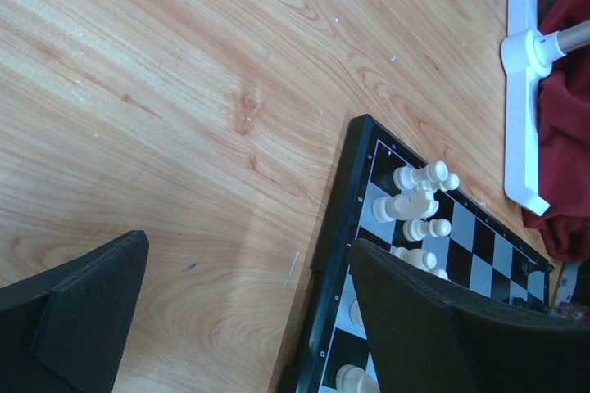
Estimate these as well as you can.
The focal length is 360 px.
If the hand keeps moving straight where it points, how far until the fingertips are level with the red garment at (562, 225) (centimetres)? Tell me briefly. Answer: The red garment: 14 cm.
What is the forward (approach-axis) distance from the jaw tips to the board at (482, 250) (centimetres)? Tell me briefly. Answer: About 8 cm, forward only.
The red garment, left or right of the fingertips, and how much (centimetres)? Answer in a sentence. Answer: That's 33 cm to the right.
